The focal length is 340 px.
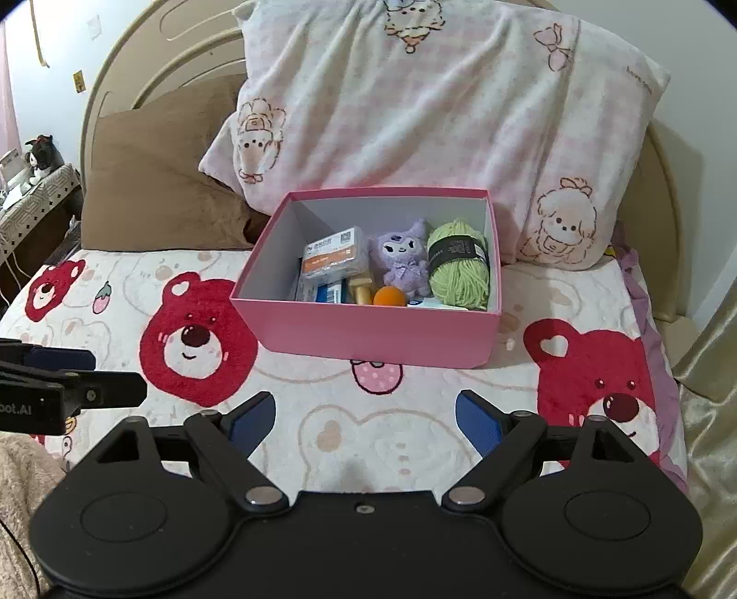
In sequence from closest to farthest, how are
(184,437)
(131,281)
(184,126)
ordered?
(184,437) < (184,126) < (131,281)

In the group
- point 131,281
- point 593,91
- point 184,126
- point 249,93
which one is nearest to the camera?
point 593,91

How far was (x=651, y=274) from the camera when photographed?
1.785ft

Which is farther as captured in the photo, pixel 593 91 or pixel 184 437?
pixel 593 91

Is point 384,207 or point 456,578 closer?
point 456,578

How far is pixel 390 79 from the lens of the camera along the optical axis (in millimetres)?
381

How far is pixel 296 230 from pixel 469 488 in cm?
49.7

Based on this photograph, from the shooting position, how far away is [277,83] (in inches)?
15.80

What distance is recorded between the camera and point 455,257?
0.389 metres

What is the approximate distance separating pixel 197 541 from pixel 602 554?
65 mm

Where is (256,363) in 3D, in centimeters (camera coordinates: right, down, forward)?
(-14.0, 5.9, 42.7)

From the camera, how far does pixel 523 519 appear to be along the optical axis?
0.156 feet

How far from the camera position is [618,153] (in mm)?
324

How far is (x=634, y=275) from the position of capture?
0.399 metres

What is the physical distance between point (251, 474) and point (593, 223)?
0.496 m

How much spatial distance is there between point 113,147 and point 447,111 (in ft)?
2.429

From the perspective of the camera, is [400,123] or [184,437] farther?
[400,123]

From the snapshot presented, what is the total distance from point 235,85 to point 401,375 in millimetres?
559

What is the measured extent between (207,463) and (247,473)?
0.012 meters

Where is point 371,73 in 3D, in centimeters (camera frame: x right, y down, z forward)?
(0.9, -33.0, 38.0)

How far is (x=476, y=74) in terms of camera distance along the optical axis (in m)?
0.342

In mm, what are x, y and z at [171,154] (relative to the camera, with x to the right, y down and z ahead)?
(-367, -311, 523)

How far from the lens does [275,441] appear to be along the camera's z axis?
1.170 feet
